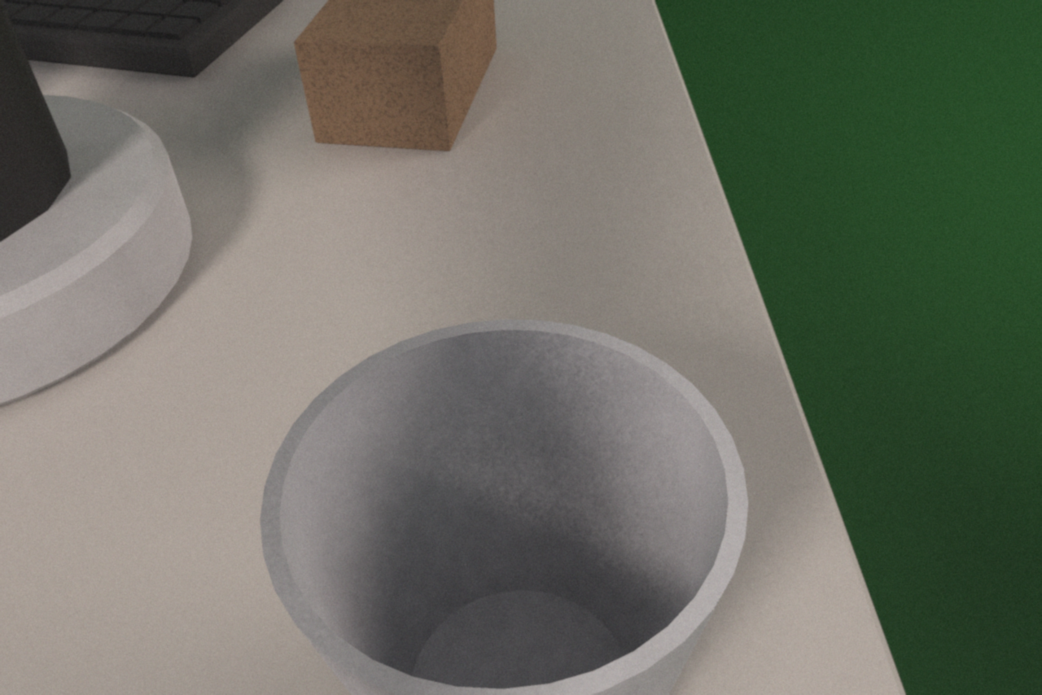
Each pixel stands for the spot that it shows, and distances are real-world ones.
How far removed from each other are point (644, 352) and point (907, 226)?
132.5 cm

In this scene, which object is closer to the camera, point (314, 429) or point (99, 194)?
point (314, 429)

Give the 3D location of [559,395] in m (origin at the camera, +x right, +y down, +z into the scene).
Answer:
(0.008, 0.009, 0.177)

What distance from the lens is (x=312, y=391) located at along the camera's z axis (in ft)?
0.874

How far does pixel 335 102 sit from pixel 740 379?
0.195 meters

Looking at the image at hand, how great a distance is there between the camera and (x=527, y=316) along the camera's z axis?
0.943 feet

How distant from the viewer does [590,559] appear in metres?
0.197

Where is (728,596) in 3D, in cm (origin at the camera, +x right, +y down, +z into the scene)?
(4.8, 5.8, 21.2)

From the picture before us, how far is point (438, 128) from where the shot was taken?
0.355 metres

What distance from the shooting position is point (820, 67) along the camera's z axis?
5.687ft

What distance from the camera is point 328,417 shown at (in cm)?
15.9

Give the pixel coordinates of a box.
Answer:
(395,70)

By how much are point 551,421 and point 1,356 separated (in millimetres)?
169

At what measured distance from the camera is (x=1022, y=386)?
3.634 feet

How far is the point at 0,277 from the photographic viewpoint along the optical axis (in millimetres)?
255

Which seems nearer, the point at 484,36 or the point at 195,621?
the point at 195,621

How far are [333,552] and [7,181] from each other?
176 mm

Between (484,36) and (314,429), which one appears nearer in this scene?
(314,429)
